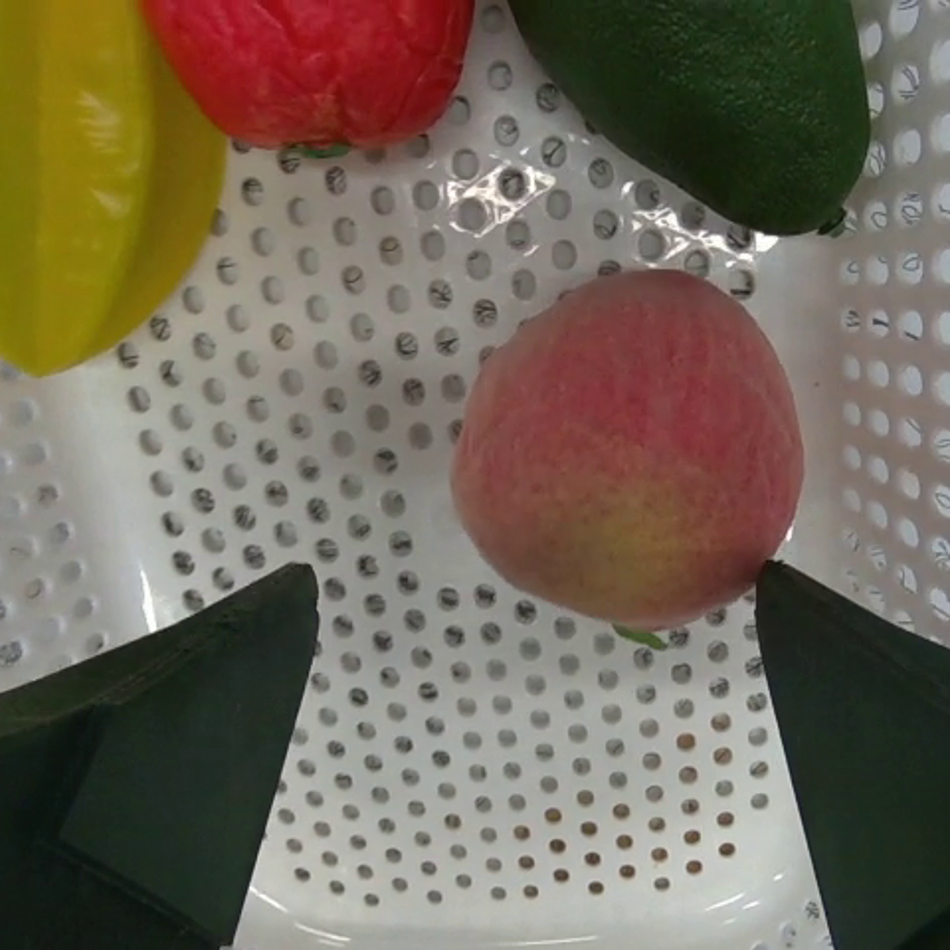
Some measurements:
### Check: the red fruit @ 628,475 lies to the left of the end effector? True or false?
False.

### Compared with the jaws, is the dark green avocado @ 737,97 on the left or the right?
Looks like right.

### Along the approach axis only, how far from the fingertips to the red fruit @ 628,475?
About 6 millimeters.

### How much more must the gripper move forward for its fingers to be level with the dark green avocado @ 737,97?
Approximately 58 millimeters.

